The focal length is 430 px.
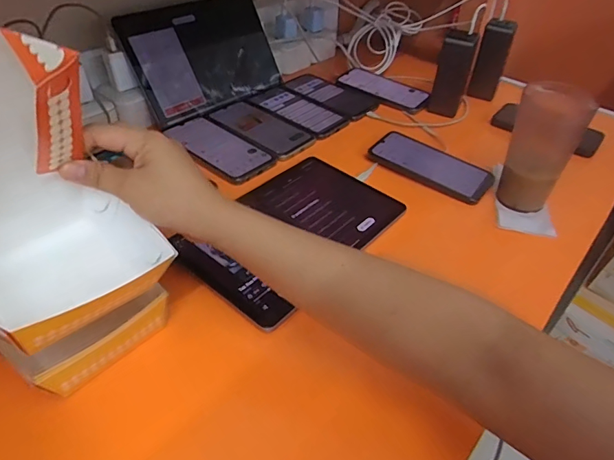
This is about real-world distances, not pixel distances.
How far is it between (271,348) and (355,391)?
0.086 metres

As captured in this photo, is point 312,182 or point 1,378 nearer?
point 1,378

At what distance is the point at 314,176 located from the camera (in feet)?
1.894

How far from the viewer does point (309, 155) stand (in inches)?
24.60

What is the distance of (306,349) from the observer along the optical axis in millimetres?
401

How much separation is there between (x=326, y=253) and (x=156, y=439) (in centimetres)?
22.2

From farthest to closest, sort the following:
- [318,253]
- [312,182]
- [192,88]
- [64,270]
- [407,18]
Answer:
[407,18]
[192,88]
[312,182]
[64,270]
[318,253]

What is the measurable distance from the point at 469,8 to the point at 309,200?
21.68 inches

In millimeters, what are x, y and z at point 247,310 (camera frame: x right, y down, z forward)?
(-56, 78, 423)

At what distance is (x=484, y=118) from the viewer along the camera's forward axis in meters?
0.769

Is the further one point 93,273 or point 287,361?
point 287,361

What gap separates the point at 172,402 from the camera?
15.34 inches

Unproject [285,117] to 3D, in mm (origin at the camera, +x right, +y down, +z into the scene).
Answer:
(-33, -182, 700)

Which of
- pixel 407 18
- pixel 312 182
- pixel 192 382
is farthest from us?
pixel 407 18

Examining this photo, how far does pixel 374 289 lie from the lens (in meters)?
0.303

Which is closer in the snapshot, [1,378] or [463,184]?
[1,378]

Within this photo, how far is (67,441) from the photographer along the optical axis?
0.348 m

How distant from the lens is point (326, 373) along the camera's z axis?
15.52 inches

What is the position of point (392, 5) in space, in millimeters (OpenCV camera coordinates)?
(170, -448, 851)

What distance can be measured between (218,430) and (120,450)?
7.8 centimetres

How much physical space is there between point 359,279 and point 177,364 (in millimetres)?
201

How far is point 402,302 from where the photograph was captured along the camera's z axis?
0.297 meters

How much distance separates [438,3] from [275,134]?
1.631ft
